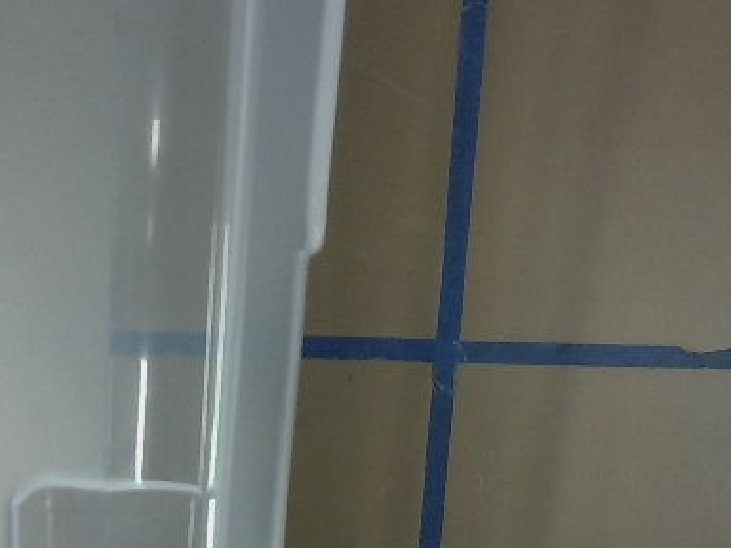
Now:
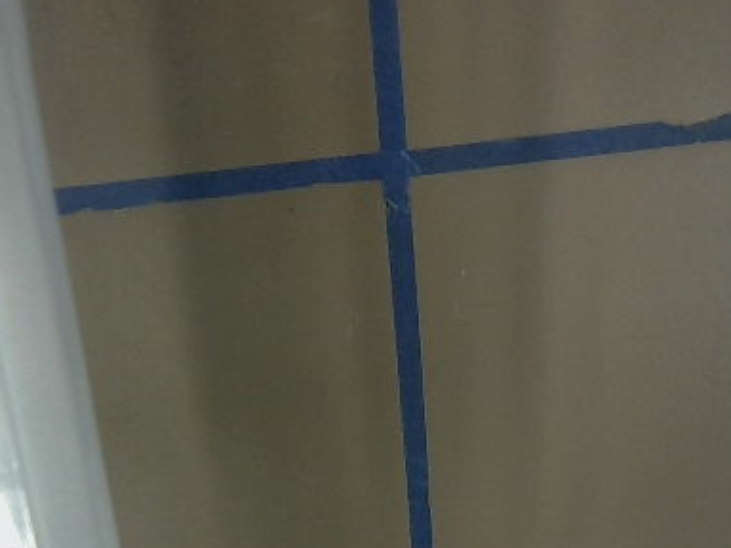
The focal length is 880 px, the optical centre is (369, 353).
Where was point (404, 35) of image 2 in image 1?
[472, 246]
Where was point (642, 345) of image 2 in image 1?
[639, 537]
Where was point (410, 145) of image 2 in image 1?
[462, 337]
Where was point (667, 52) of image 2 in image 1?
[689, 291]
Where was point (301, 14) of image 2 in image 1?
[389, 217]
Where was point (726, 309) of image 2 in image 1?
[715, 514]
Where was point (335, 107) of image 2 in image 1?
[404, 297]
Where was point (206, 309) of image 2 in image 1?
[257, 454]
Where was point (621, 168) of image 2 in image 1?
[639, 381]
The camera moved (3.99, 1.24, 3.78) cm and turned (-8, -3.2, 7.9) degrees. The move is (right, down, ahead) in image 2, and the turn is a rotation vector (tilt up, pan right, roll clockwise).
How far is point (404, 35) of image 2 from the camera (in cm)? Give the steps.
Same point in image 1: (472, 246)
Lens distortion: small
With the camera's turn undone = (472, 246) rotated by (8, 3.2, -7.9) degrees = (501, 100)
Disparity in x = 501 − 404 = 97 px
Pixels from centre = 501 − 369 = 132 px
Depth = (focal length × move right − pixels from centre × move ahead) / disparity = (880 × 3.99 − 132 × 3.78) / 97 = (3511.2 − 498.96) / 97 = 3012.24 / 97 = 31.1 cm
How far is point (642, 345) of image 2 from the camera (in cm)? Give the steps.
Same point in image 1: (639, 537)
Lens distortion: small
With the camera's turn undone = (639, 537) rotated by (8, 3.2, -7.9) degrees = (703, 372)
Disparity in x = 703 − 642 = 61 px
Pixels from centre = 703 − 369 = 334 px
Depth = (focal length × move right − pixels from centre × move ahead) / disparity = (880 × 3.99 − 334 × 3.78) / 61 = (3511.2 − 1262.52) / 61 = 2248.68 / 61 = 36.9 cm
